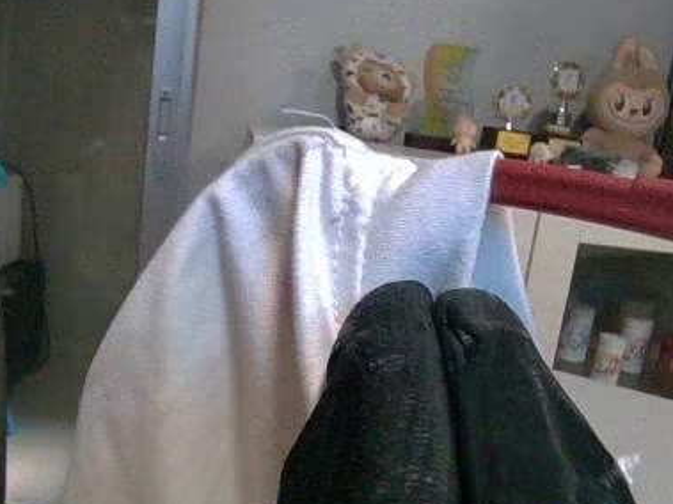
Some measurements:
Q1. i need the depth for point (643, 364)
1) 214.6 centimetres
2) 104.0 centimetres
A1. 2

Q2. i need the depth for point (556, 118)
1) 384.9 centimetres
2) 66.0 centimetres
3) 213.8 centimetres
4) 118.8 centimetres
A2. 4

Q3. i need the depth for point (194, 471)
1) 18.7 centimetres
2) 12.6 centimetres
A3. 2

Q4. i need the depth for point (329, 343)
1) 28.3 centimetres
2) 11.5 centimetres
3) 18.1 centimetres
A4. 2

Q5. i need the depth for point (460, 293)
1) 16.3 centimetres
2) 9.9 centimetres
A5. 2

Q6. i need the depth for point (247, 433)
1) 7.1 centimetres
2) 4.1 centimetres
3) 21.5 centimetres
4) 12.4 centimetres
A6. 4

